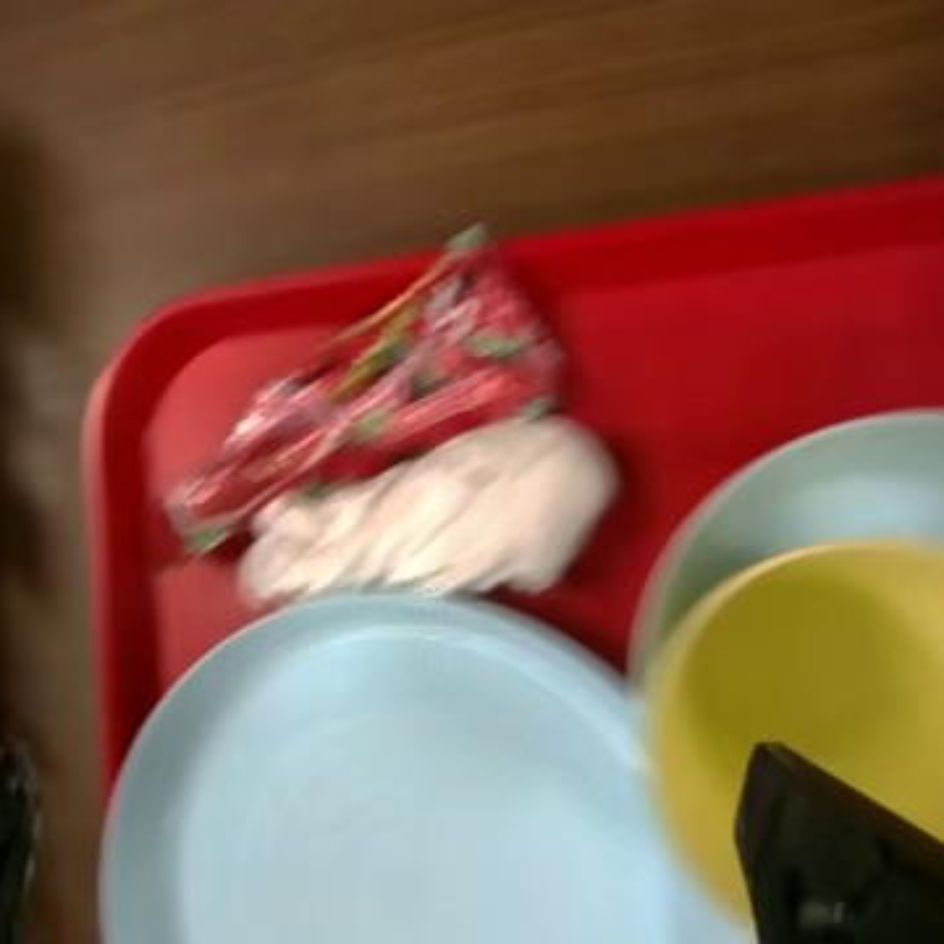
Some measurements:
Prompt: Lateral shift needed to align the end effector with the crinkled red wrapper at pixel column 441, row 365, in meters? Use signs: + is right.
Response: 0.015

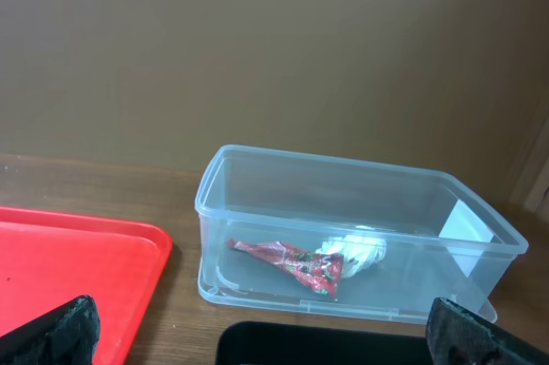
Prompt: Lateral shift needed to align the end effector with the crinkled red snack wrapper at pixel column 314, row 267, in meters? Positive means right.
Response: 0.051

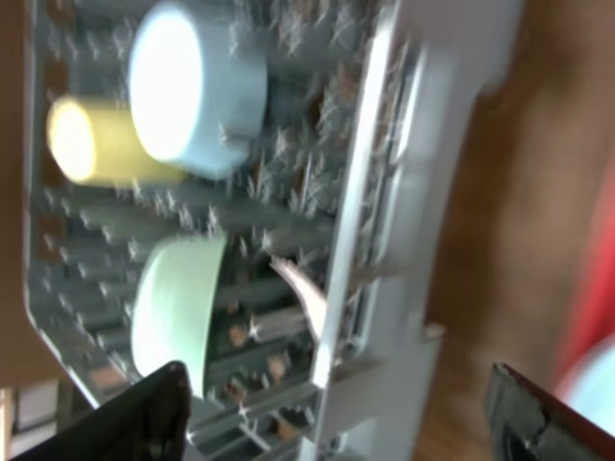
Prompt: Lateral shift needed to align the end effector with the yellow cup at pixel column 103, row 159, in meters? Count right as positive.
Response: -0.177

